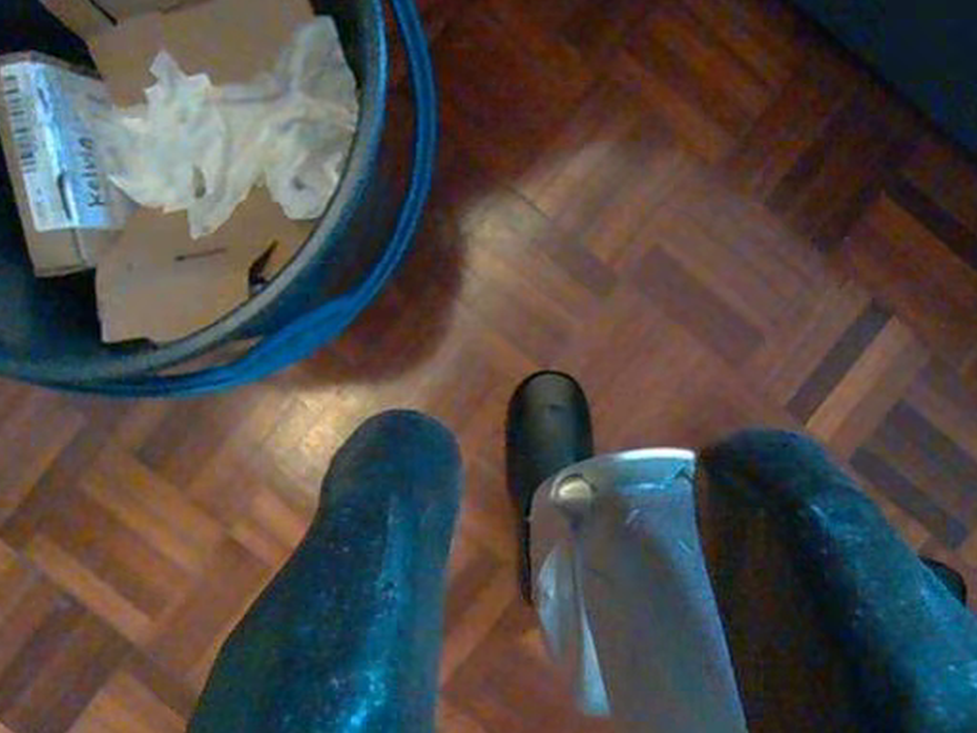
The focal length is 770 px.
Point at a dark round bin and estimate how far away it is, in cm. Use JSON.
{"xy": [359, 205], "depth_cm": 37.4}
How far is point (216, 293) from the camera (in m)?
0.45
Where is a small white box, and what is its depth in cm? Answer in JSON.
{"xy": [50, 138], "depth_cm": 46.2}
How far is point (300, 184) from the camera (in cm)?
45.9
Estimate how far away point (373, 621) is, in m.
0.06
